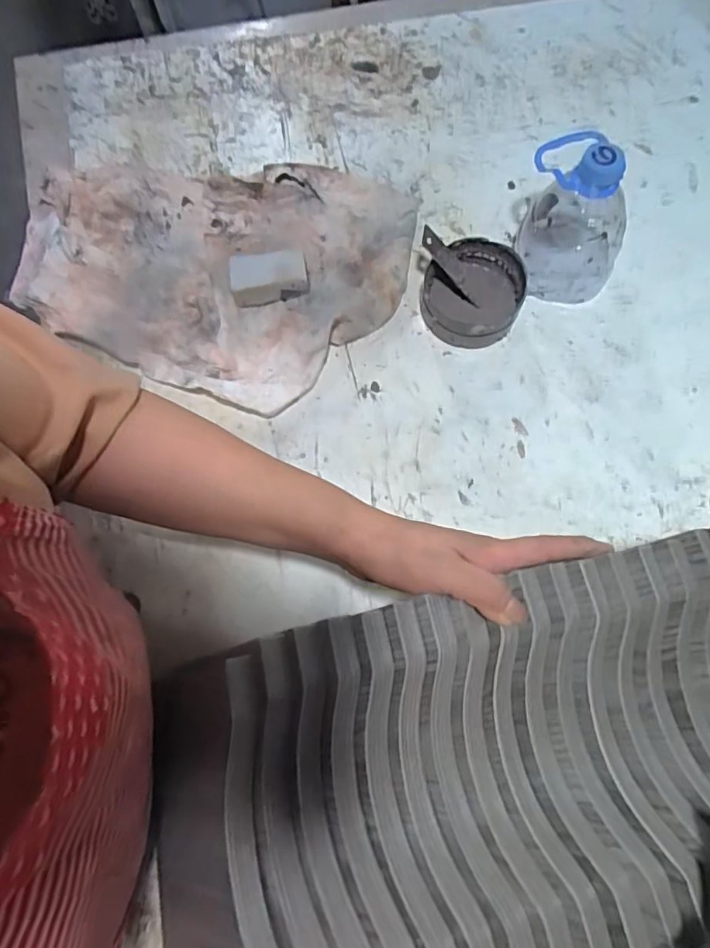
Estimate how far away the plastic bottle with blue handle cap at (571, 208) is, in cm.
47.4
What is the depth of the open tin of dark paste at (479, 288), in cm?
49.5
